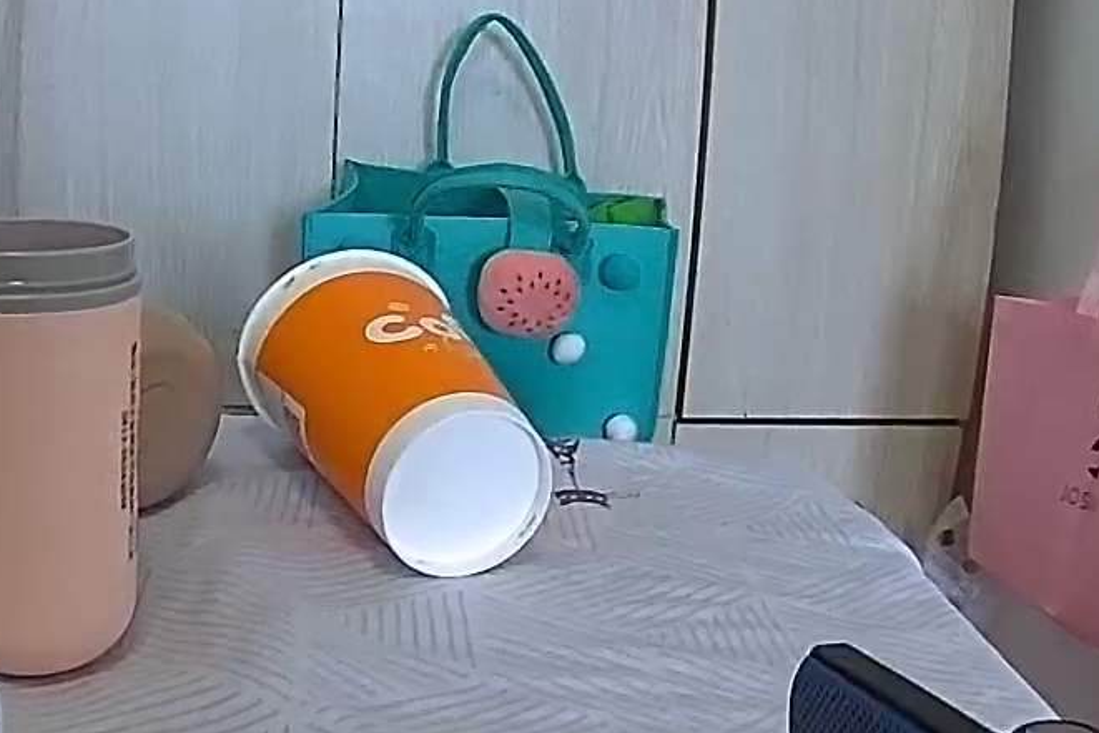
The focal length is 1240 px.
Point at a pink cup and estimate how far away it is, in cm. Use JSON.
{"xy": [24, 446], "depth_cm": 28.6}
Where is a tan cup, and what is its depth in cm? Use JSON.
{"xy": [178, 427], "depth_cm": 42.2}
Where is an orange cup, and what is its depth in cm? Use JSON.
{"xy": [401, 411], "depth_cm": 38.8}
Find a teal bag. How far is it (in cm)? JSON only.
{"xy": [509, 286], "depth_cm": 93.7}
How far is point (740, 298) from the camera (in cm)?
118.8
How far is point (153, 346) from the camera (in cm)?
40.8
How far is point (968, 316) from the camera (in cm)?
122.0
